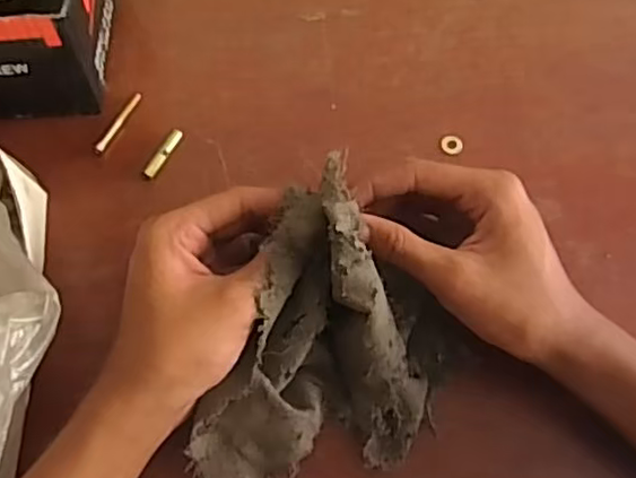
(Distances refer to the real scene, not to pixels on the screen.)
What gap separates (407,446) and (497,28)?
0.969 feet

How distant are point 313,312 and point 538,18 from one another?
0.934 feet

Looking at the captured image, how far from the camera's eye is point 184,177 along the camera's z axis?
1.479 ft

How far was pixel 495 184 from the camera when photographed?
0.36m

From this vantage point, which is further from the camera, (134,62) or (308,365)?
(134,62)

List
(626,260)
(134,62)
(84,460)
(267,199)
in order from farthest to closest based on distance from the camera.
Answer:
(134,62)
(626,260)
(267,199)
(84,460)

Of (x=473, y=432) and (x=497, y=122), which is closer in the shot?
(x=473, y=432)

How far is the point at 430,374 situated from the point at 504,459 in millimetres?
59

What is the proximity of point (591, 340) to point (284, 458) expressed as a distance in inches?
6.59

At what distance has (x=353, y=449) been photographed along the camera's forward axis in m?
0.38

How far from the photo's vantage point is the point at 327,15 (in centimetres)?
50.3

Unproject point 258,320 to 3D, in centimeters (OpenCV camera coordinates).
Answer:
(-3.0, 4.0, 35.2)

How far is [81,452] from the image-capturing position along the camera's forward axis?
32.2 cm

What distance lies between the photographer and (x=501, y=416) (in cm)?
38.7

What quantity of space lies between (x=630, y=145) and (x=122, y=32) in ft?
1.15

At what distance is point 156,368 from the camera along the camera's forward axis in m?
0.33

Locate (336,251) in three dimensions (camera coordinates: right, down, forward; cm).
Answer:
(0.9, 0.6, 34.3)

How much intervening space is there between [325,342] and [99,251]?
0.503ft

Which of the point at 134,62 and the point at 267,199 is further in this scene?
the point at 134,62

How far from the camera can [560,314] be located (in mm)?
350

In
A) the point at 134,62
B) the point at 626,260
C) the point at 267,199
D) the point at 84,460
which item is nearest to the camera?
the point at 84,460

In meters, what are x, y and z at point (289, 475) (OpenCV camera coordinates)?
(-0.015, 0.124, 0.371)

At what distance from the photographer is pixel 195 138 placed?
0.46 metres
